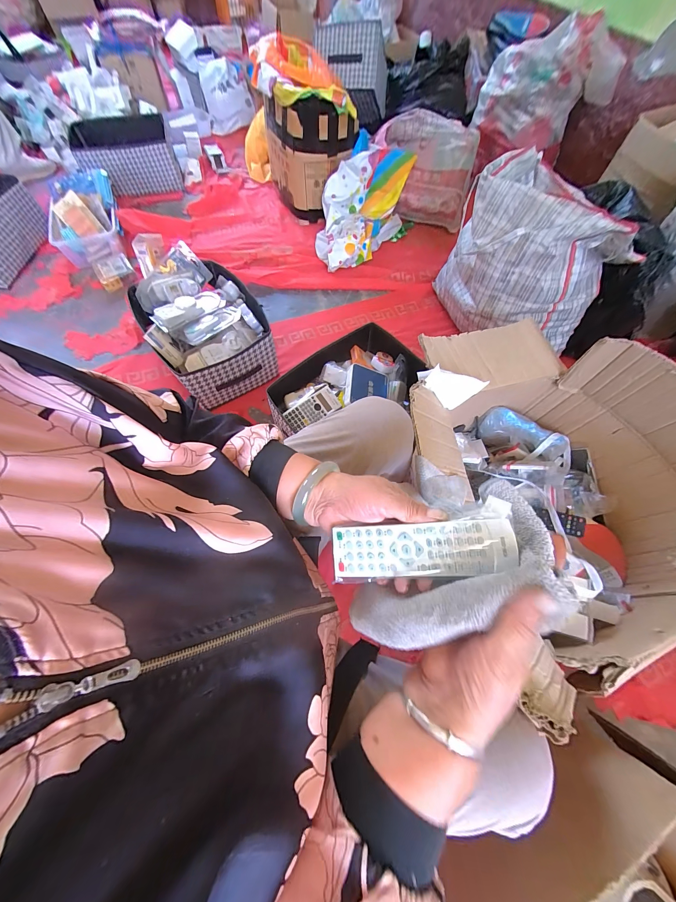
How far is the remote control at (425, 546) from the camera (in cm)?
25.9
